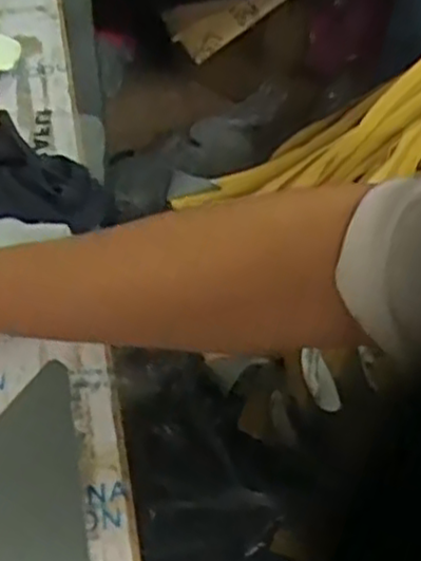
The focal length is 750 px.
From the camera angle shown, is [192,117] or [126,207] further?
[192,117]

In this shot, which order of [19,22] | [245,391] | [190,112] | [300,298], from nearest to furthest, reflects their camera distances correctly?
[300,298] < [245,391] < [19,22] < [190,112]

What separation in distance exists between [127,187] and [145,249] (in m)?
0.952

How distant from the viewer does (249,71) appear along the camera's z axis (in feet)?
4.905

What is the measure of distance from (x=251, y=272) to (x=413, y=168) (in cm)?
26.7

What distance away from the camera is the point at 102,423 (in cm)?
44.7

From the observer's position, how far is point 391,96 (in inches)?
23.63

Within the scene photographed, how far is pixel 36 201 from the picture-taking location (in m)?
0.515

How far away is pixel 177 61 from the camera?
4.542 ft

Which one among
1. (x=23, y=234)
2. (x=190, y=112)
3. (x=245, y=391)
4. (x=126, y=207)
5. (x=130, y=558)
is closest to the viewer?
(x=130, y=558)

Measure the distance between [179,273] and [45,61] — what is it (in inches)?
15.11

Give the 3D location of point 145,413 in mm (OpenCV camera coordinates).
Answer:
(-68, 139, 770)

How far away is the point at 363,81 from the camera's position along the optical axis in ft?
3.706

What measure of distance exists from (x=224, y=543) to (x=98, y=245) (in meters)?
0.435

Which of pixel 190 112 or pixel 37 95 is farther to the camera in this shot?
pixel 190 112

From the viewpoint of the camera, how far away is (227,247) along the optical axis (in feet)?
1.133

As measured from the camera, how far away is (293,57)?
1.413m

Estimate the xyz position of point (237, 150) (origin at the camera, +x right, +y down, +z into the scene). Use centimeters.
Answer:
(4.8, -23.1, 135.3)

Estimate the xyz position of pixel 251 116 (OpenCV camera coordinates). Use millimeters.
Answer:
(70, -282, 1314)

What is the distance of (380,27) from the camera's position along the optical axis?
3.352ft

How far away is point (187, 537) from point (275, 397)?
0.614 feet

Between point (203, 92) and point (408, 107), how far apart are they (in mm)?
886

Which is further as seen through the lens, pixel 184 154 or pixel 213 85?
pixel 213 85
